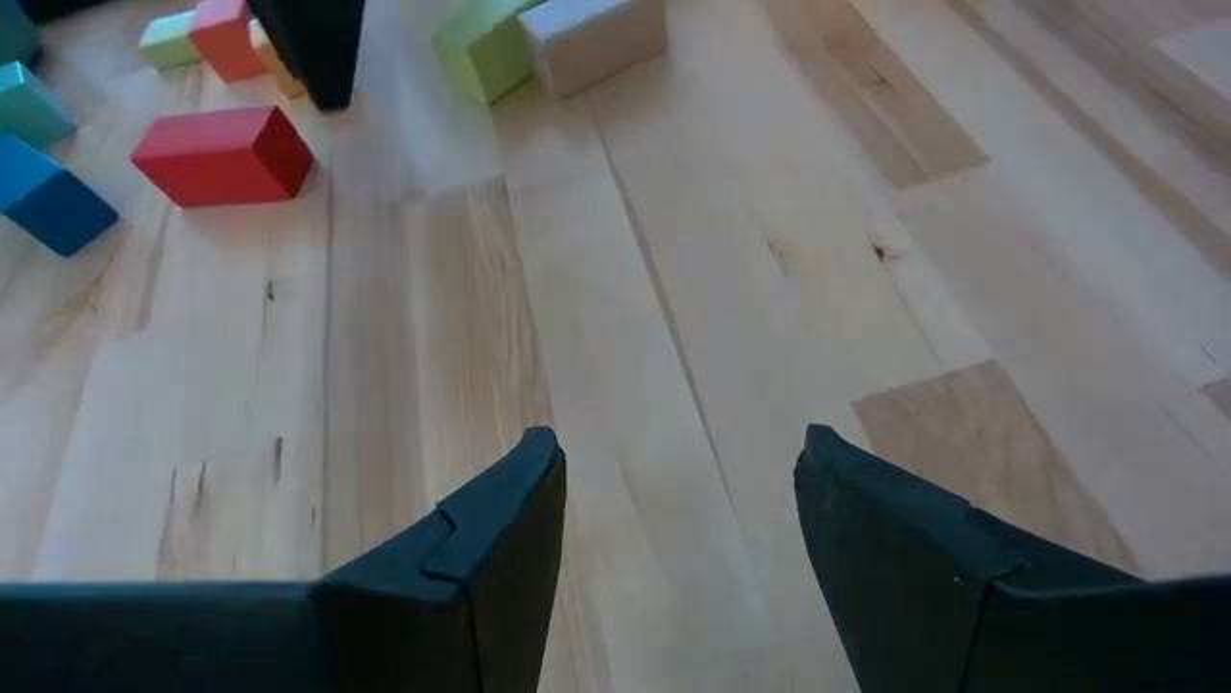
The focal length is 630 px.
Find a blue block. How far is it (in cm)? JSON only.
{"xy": [49, 203], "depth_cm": 26.9}
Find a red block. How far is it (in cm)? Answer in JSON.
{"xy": [224, 156], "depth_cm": 26.1}
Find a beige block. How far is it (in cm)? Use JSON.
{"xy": [591, 37], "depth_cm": 27.2}
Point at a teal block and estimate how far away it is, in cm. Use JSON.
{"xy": [35, 118], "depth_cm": 32.9}
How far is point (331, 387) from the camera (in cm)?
21.9
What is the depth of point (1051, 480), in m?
0.165
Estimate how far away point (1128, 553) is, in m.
0.153
